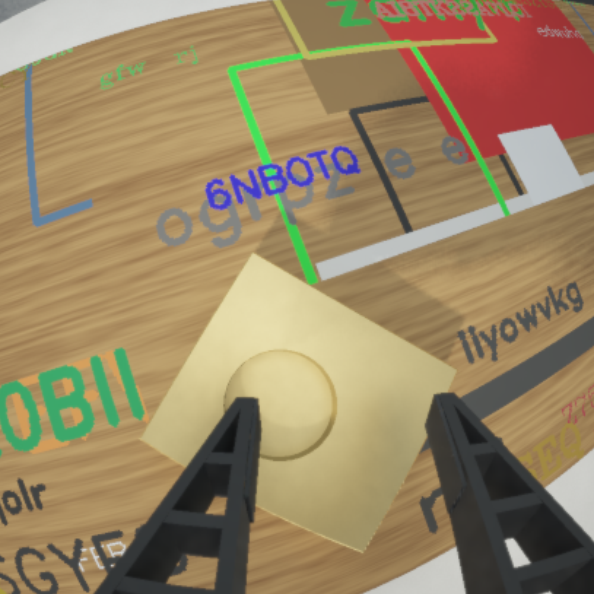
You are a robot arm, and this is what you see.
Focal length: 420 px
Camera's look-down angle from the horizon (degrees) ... 77
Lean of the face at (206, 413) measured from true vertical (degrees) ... 90
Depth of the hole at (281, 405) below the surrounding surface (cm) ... 0.7
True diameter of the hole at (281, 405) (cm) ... 3.0
